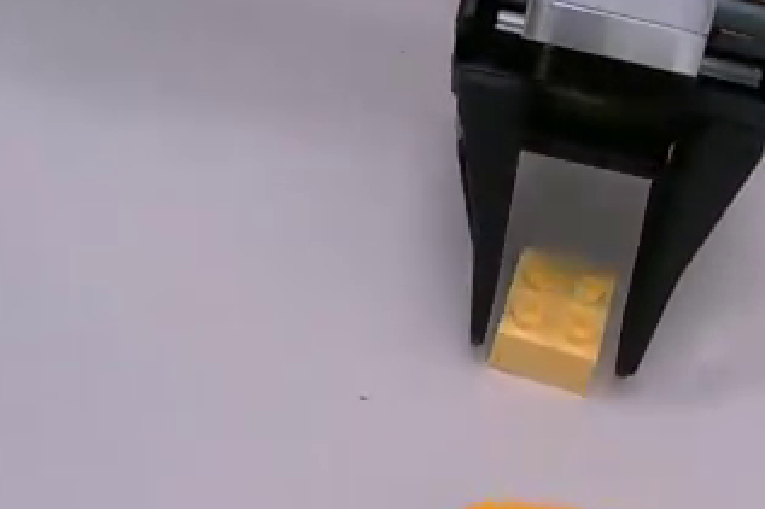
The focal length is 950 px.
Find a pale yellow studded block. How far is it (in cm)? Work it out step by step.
Position in the image: (549, 341)
Edges: (537, 378), (573, 260)
Apparent size = √((573 − 537)² + (378 − 260)²) = 123 px
True size ≈ 3.9 cm
Depth = focal length × true size ÷ apparent size = 950 × 3.9 ÷ 123 = 30.1 cm
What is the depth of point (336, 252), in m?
0.318
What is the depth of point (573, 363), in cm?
28.8
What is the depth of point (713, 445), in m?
0.294
